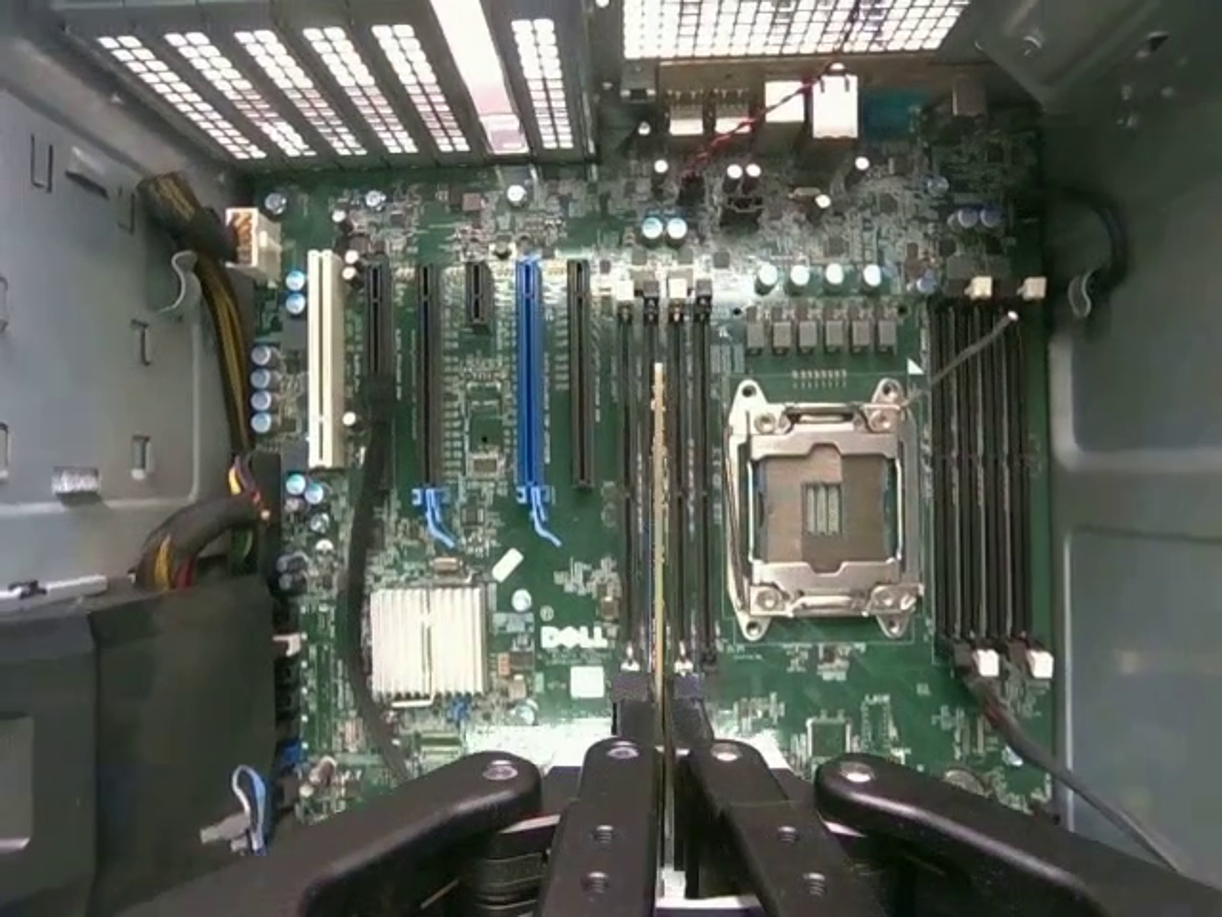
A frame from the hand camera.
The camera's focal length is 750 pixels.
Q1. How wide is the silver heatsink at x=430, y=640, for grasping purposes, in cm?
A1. About 4.6 centimeters

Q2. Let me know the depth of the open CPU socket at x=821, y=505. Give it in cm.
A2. About 30.2 centimeters

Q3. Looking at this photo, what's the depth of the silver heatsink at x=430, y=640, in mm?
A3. About 302 millimeters

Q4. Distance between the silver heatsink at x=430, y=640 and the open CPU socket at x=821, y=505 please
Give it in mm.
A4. About 166 millimeters

